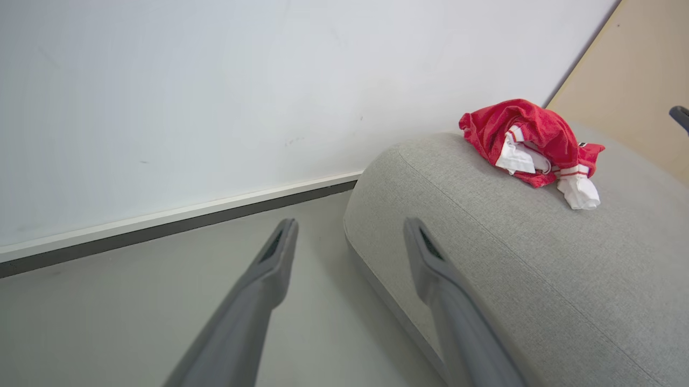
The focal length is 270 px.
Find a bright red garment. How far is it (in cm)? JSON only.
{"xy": [546, 135], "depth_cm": 36.3}
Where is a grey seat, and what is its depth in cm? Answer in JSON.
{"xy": [577, 273], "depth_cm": 30.2}
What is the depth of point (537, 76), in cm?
108.2
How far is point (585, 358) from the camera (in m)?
0.268
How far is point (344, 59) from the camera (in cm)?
52.6
